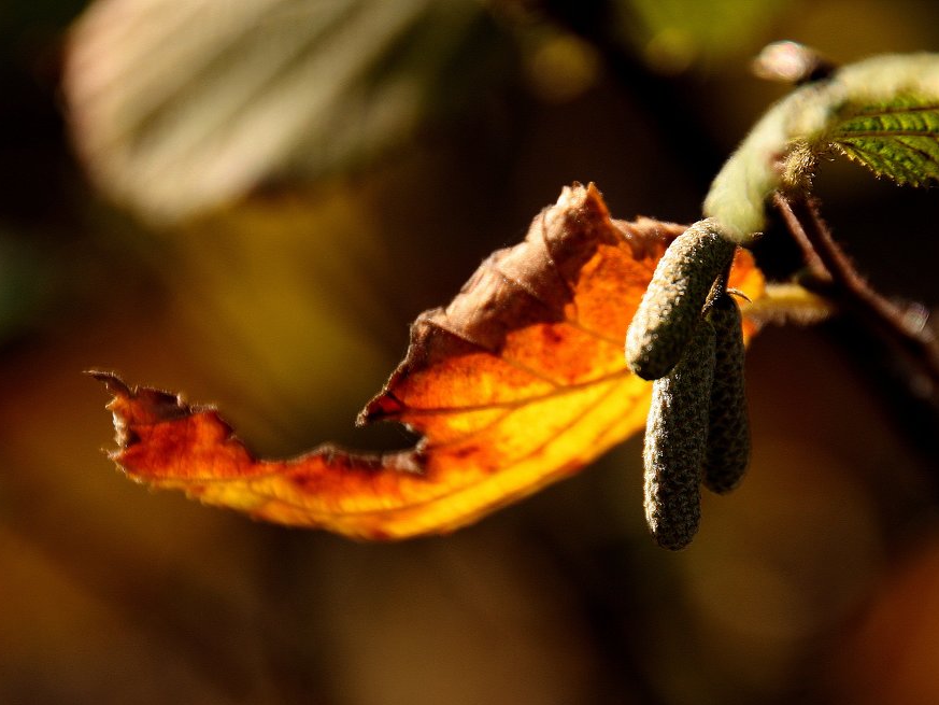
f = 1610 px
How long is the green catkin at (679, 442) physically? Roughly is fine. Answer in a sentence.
The span of the green catkin at (679, 442) along its longest direction is 2 cm.
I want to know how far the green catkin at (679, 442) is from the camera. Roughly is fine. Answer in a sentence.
The distance from the camera to the green catkin at (679, 442) is 15 cm.
